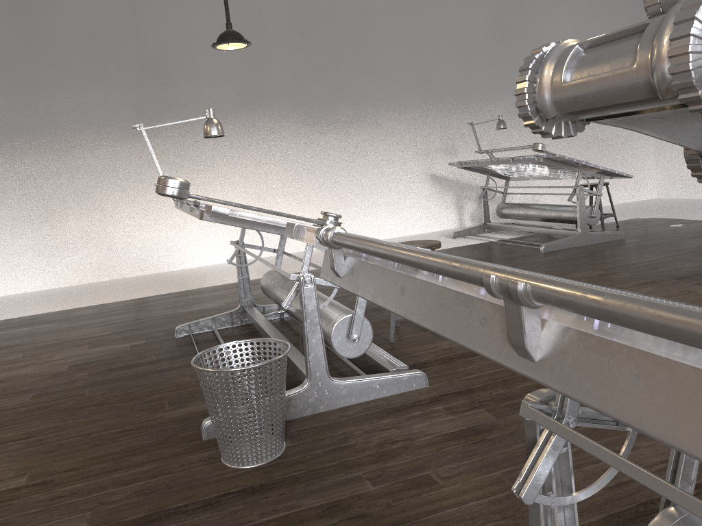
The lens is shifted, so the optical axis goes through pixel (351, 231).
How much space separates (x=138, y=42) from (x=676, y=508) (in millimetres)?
7046

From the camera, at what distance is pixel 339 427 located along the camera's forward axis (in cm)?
234

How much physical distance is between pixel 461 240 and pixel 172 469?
5392mm

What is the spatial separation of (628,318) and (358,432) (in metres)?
2.13

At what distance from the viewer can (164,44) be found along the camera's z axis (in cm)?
696

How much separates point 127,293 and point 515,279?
19.8 feet

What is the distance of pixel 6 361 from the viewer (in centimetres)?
384

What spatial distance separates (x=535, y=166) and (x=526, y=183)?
249 centimetres

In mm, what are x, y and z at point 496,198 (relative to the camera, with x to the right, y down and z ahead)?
(2055, -466, 8565)

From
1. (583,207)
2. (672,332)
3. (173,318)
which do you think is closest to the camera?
(672,332)

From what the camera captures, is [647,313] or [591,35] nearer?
[647,313]

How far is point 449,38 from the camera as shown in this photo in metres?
8.16

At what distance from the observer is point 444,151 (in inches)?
325

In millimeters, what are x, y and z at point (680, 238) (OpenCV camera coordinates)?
(3098, 69, 5709)

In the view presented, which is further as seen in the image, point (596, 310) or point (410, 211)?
point (410, 211)

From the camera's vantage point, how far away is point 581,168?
19.3 feet

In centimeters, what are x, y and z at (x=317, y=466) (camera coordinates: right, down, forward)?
(-11, 80, 205)

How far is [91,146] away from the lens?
678cm

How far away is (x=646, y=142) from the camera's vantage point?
9400mm

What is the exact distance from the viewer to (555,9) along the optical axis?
8.69 metres

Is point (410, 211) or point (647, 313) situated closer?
point (647, 313)

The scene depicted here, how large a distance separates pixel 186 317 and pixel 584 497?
3.91 m

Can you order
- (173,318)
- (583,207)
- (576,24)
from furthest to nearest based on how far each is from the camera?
(576,24) > (583,207) > (173,318)
